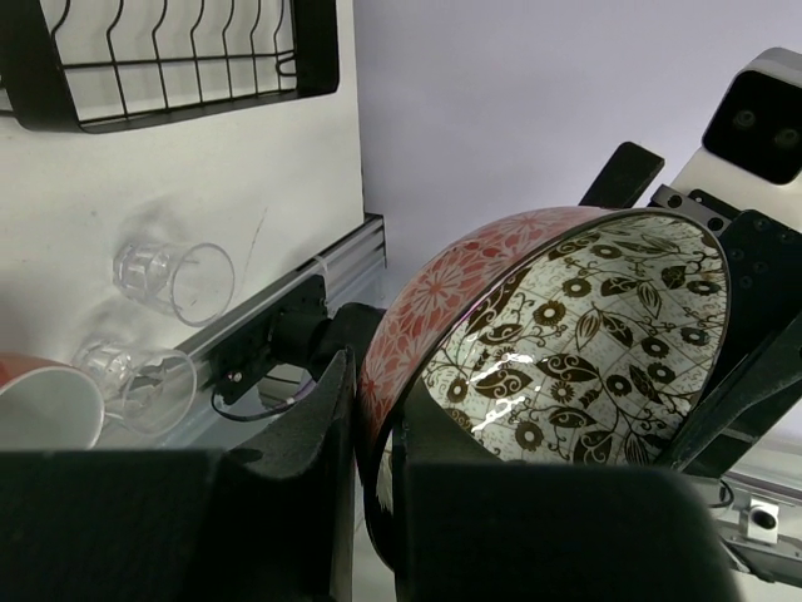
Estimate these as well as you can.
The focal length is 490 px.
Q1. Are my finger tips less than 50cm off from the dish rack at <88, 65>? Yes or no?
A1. Yes.

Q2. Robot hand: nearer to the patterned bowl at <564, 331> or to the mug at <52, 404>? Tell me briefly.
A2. That would be the patterned bowl.

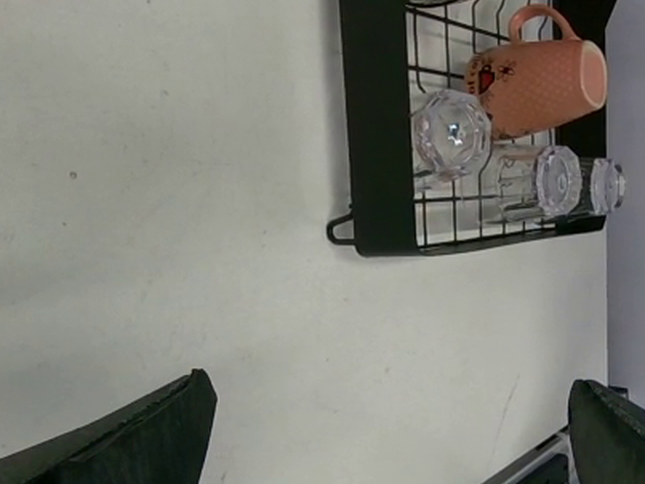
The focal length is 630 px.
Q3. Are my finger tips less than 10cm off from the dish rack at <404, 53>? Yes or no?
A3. No.

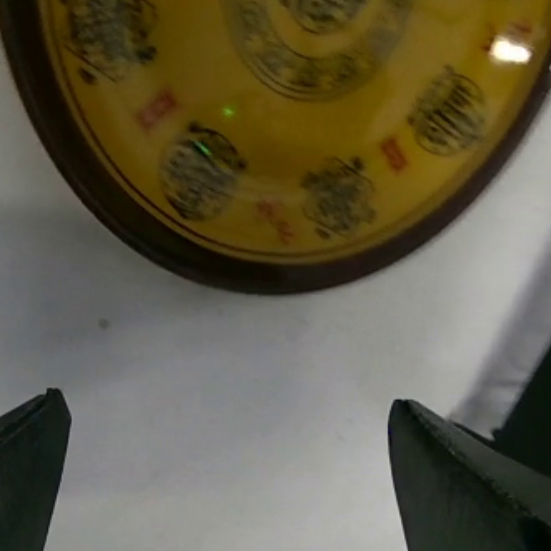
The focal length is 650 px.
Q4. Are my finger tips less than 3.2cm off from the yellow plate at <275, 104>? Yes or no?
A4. No.

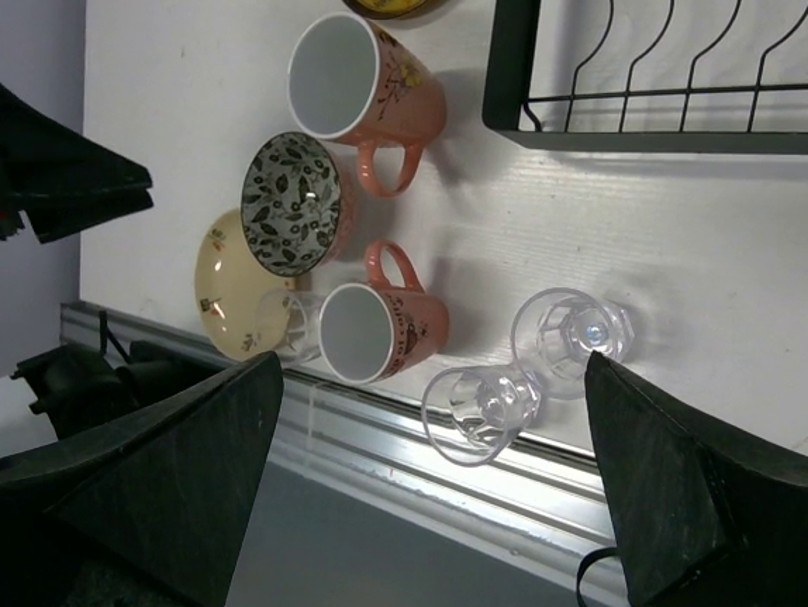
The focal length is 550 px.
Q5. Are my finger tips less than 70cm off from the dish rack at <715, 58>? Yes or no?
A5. Yes.

